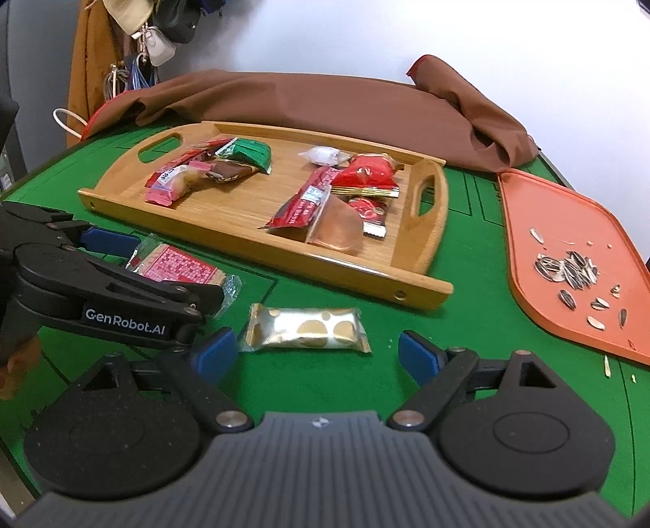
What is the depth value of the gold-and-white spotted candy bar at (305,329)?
Estimated at 16.9 cm.
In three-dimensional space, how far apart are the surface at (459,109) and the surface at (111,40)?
About 110.2 cm.
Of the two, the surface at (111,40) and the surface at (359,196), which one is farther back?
The surface at (111,40) sits farther back.
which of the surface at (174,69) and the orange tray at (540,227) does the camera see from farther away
The farther one is the surface at (174,69).
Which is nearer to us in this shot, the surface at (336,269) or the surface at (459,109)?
The nearer one is the surface at (336,269).
